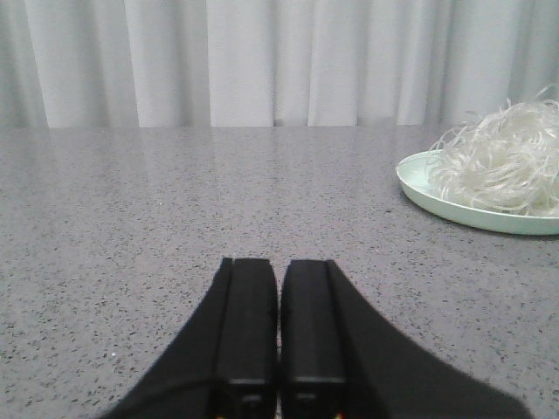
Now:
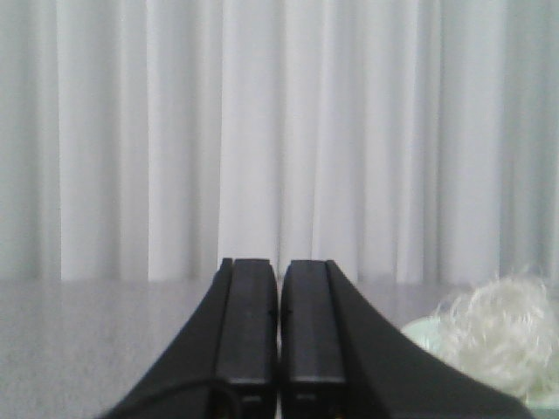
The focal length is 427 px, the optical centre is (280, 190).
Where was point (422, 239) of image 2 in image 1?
[427, 77]
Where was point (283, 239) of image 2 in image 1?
[279, 81]
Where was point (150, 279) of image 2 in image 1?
[141, 124]
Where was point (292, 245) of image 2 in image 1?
[288, 87]
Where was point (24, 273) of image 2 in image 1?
[9, 120]
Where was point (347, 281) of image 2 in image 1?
on the gripper
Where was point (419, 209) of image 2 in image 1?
[428, 42]
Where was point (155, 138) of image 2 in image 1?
out of view
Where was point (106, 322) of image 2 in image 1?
[99, 162]
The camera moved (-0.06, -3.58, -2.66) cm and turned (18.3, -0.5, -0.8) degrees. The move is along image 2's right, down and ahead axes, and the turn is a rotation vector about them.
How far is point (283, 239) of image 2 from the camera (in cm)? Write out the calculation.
Same point in image 1: (279, 81)
Lens distortion: small
Without the rotation = (279, 81) rotated by (-18.3, 0.5, 0.8) degrees = (283, 220)
Shift in y = 220 − 239 = -19 px
Pixels from centre = 220 − 190 = 30 px
Depth = (focal length × move down − pixels from centre × move ahead) ÷ shift = (427 × (-3.58) − 30 × (-2.66)) ÷ (-19) = (-1528.66 − (-79.8)) ÷ (-19) = -1448.86 ÷ (-19) = 76.3 cm
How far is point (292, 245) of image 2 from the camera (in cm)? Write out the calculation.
Same point in image 1: (288, 87)
Lens distortion: small
Without the rotation = (288, 87) rotated by (-18.3, 0.5, 0.8) degrees = (292, 226)
Shift in y = 226 − 245 = -19 px
Pixels from centre = 226 − 190 = 36 px
Depth = (focal length × move down − pixels from centre × move ahead) ÷ shift = (427 × (-3.58) − 36 × (-2.66)) ÷ (-19) = (-1528.66 − (-95.76)) ÷ (-19) = -1432.9 ÷ (-19) = 75.4 cm
